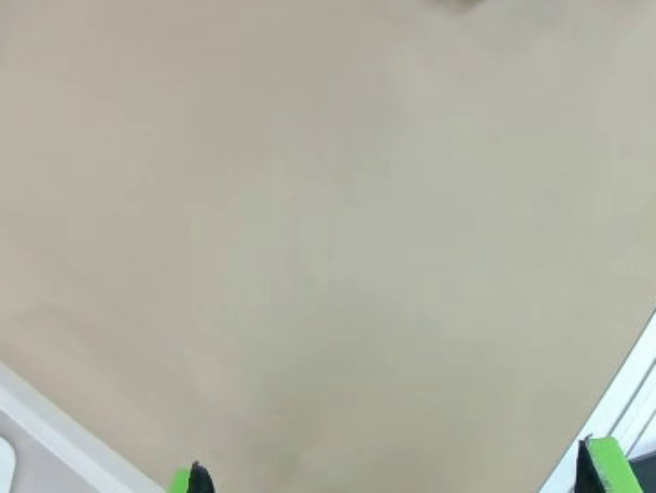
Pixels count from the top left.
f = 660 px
**Question:** The bare table at (x=323, y=203) is less than 30 cm from camera, true? Return a boolean.
**Answer:** false

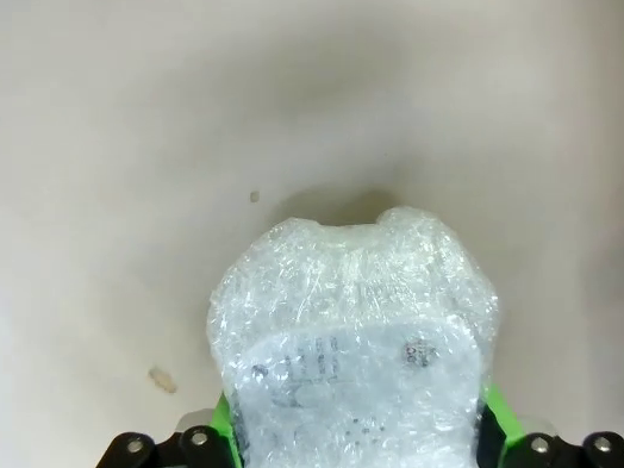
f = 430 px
**Question:** The surface at (x=594, y=368) is less than 9.3 cm from camera, true? Return a boolean.
**Answer:** false

